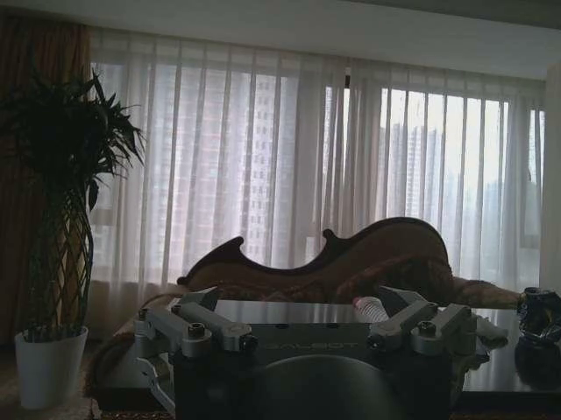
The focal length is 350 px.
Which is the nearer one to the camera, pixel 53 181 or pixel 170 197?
pixel 53 181

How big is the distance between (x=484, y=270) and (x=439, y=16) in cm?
204.9

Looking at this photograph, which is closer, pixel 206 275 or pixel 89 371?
pixel 89 371

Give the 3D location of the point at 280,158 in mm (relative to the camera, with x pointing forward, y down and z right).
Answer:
(2707, -432, -13)

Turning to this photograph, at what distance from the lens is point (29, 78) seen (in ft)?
7.577

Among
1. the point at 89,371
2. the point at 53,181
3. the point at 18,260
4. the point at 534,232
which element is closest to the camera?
the point at 89,371

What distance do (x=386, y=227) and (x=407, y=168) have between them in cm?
92.6

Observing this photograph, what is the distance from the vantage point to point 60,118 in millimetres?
1702

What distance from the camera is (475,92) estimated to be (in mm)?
2941

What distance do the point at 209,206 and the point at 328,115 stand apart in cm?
118.6

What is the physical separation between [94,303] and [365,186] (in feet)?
7.480

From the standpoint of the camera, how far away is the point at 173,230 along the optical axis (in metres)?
2.597

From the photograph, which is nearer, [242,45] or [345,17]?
[345,17]

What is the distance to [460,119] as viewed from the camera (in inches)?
115.02

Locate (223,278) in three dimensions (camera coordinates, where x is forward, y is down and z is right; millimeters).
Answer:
(1976, 371, -330)

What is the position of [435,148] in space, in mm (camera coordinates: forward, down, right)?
(2895, -553, 1290)

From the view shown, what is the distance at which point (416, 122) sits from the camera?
2.884 metres

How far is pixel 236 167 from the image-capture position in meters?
2.660

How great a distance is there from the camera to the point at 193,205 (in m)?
2.616

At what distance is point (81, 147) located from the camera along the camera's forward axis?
1.778 meters

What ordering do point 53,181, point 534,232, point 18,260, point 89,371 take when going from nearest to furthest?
point 89,371, point 53,181, point 18,260, point 534,232

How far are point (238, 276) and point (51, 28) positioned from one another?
2.155 m

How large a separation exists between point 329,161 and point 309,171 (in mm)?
177
